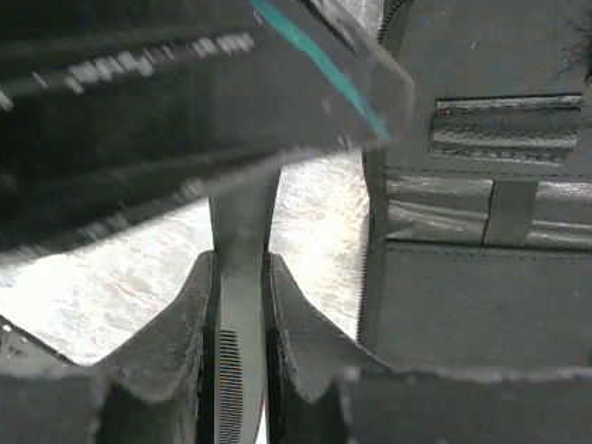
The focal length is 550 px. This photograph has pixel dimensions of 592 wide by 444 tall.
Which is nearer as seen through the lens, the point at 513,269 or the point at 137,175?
the point at 137,175

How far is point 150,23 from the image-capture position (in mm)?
76

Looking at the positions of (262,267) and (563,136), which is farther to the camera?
(563,136)

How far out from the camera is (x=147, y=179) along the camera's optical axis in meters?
0.084

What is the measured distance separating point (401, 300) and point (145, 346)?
18.9cm

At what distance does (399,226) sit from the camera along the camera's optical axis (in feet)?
0.834

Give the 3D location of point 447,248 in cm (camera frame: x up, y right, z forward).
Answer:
(-1.2, 6.7, 25.3)

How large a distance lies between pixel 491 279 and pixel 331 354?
18.9 cm

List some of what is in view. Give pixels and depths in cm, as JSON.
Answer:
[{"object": "case", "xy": [536, 271], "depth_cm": 25.1}, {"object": "comb", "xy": [243, 412], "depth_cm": 18.5}]

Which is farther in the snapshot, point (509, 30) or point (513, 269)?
point (513, 269)

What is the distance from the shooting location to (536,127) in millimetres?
225

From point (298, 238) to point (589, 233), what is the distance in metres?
0.127

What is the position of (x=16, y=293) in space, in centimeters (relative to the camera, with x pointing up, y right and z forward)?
(-4.1, -15.9, 30.4)

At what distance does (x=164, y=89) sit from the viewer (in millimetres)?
82

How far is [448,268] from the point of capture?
25.5 centimetres

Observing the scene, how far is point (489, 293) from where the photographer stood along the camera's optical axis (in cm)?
25.5

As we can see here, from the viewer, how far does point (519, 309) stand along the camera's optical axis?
0.255 metres

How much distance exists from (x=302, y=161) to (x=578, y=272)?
193 millimetres
